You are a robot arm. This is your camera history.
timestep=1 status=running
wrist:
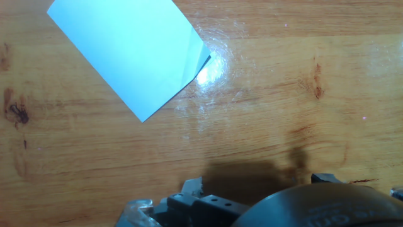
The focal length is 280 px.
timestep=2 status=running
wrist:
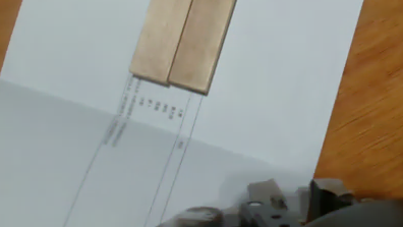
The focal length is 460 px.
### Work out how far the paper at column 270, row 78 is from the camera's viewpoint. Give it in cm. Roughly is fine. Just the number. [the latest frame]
29

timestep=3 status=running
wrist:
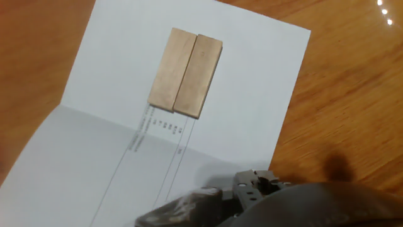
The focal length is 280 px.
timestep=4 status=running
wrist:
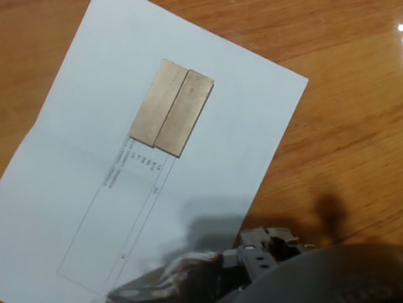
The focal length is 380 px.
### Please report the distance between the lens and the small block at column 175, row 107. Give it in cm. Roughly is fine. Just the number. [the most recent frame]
34

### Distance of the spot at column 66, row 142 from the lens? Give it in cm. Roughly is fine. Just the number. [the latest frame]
35

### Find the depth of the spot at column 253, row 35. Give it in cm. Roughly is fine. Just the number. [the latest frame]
35

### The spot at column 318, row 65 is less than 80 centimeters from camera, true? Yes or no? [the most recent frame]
yes

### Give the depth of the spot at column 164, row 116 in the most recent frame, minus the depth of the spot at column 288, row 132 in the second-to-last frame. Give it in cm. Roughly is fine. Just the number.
6

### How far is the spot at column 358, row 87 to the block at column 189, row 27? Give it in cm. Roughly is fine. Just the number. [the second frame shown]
11

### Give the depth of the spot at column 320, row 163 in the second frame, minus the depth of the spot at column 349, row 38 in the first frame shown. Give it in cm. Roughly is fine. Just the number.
-13

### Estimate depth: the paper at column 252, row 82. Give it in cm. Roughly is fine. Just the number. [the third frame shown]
28

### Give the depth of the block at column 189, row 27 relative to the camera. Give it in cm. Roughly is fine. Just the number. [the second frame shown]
28

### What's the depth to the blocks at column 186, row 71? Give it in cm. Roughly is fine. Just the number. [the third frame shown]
27

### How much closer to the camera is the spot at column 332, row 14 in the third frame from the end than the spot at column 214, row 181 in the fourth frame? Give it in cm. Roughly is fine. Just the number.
6

